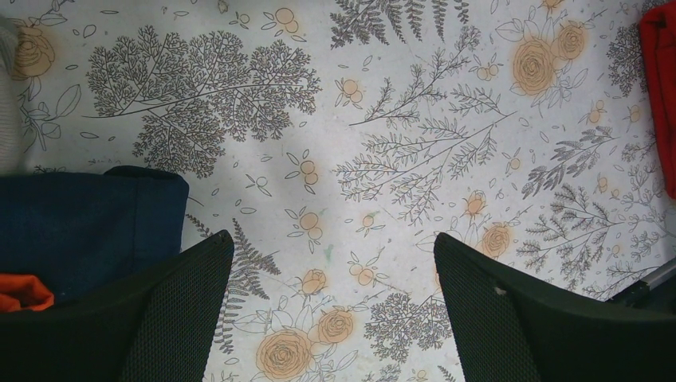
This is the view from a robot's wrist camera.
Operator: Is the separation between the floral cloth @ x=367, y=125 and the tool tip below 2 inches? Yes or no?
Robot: no
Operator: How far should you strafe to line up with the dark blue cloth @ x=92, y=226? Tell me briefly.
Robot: Probably 5.0 inches left.
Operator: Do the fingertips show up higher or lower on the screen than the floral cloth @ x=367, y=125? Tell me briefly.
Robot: The fingertips are lower in the picture.
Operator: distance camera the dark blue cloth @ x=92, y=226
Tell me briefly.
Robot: It's about 7.0 inches away.
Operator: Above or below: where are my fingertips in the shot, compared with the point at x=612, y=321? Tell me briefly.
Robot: The fingertips appear above the point at x=612, y=321 in the shot.
